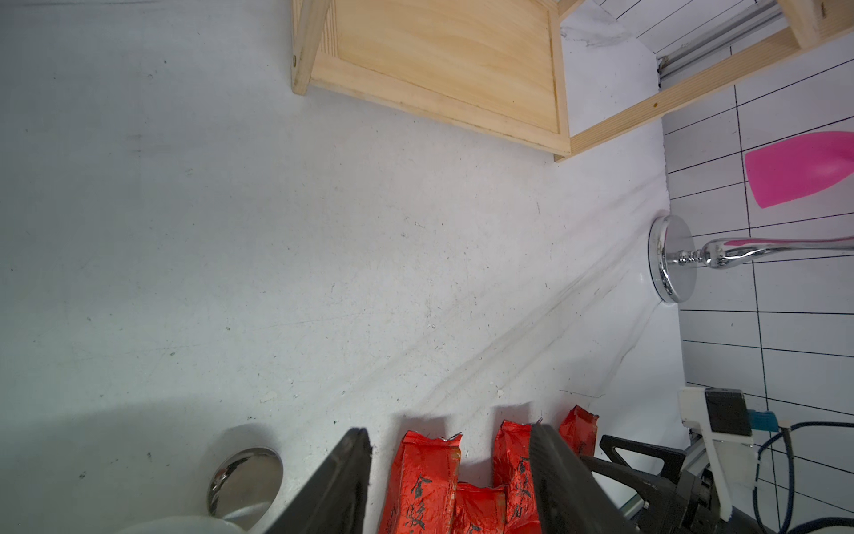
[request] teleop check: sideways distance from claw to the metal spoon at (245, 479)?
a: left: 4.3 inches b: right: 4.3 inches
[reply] a
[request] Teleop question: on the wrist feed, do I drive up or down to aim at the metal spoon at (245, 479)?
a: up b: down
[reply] b
